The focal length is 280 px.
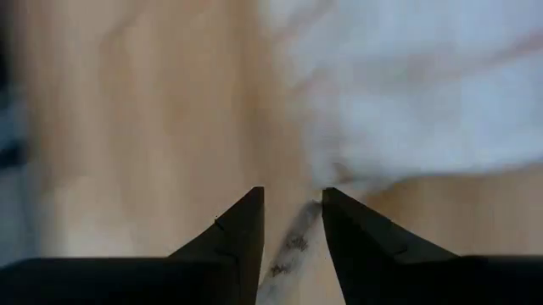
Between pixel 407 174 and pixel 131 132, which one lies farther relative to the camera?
pixel 131 132

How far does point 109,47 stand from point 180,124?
0.283ft

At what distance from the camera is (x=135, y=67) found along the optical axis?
0.658 ft

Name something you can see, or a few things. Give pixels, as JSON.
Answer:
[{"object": "towel", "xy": [407, 93]}]

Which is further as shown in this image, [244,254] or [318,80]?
[318,80]

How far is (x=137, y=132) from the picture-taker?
7.98 inches

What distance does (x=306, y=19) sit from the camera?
0.533ft

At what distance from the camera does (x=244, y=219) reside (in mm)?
76

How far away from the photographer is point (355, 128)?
0.510 feet

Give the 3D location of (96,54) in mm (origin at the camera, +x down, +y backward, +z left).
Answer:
(-77, -211, 135)

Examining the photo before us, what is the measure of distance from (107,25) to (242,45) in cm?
11.4

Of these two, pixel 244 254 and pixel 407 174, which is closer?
pixel 244 254

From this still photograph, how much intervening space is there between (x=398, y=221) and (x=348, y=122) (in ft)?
0.202

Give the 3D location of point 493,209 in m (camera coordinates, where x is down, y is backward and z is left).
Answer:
(0.028, -0.135, -0.111)

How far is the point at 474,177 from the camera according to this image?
0.137 metres

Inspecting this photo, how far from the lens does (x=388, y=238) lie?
0.214 ft

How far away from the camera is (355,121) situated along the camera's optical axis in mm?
155

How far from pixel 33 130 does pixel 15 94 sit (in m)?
0.037
